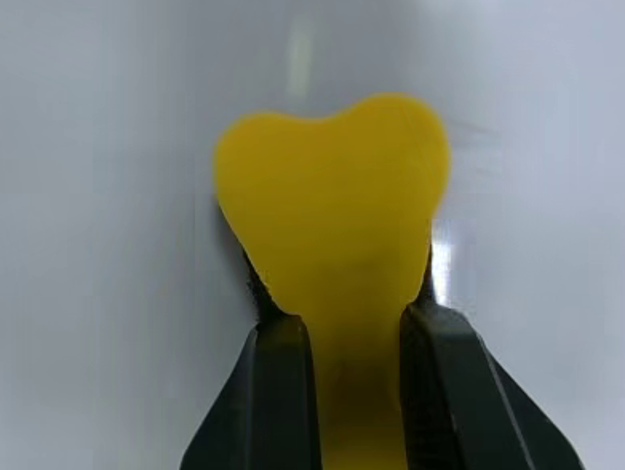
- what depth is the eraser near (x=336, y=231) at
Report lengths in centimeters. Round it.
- approx. 9 centimeters
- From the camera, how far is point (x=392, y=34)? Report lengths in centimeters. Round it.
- approx. 13 centimeters
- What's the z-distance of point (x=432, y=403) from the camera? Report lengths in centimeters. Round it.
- approx. 7 centimeters
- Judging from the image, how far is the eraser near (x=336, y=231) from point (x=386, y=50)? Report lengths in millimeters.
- approx. 53 millimeters
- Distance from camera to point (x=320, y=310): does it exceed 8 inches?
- no
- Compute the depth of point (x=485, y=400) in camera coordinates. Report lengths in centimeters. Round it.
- approx. 7 centimeters
